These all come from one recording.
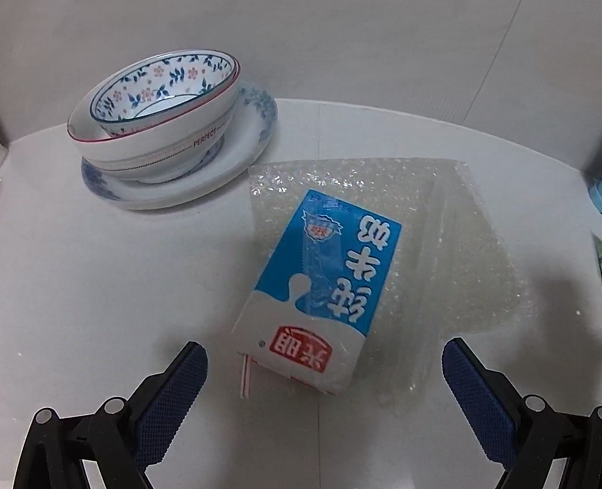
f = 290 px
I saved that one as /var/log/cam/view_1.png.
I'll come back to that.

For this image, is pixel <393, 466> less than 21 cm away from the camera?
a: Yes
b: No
a: Yes
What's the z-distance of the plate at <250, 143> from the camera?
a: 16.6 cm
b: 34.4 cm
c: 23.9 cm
c: 23.9 cm
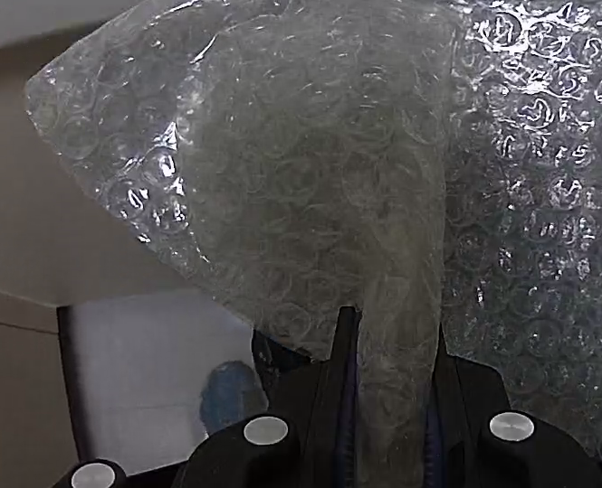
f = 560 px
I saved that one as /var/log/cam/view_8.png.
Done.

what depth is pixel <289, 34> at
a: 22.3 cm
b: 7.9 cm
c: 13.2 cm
c: 13.2 cm
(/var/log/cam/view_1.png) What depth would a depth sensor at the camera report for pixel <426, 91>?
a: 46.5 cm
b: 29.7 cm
b: 29.7 cm
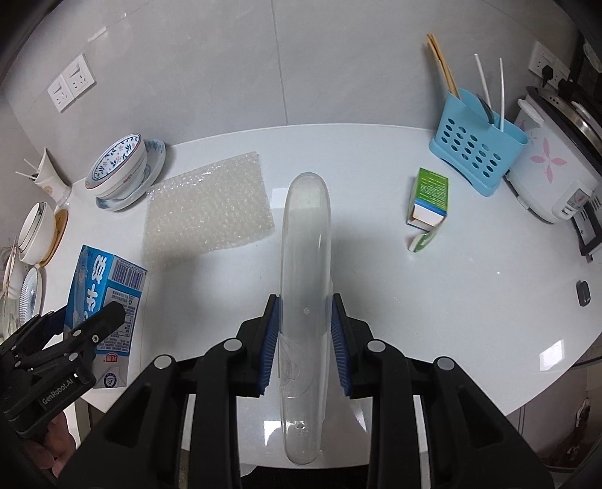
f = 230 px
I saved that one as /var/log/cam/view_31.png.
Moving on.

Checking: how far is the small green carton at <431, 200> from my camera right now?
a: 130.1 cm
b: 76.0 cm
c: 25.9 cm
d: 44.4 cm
c: 25.9 cm
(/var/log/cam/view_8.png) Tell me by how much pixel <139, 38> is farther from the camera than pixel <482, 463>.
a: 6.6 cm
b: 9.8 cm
a: 6.6 cm
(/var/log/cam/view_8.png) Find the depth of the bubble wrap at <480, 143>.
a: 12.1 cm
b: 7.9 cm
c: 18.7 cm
a: 12.1 cm
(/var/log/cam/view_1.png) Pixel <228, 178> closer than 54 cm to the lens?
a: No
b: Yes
b: Yes
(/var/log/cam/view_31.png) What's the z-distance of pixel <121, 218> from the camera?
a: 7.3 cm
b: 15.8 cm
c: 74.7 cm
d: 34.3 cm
d: 34.3 cm
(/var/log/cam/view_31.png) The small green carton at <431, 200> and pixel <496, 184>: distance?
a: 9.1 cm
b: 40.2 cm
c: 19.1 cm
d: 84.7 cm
c: 19.1 cm
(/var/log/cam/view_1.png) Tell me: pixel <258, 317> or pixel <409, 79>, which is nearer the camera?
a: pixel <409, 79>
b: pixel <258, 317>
b: pixel <258, 317>
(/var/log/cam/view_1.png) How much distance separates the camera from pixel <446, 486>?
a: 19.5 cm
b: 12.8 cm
b: 12.8 cm
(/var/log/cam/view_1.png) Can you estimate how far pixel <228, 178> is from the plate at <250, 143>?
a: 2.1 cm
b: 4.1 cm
b: 4.1 cm
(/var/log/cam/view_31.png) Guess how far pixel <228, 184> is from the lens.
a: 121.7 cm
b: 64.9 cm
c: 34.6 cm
c: 34.6 cm
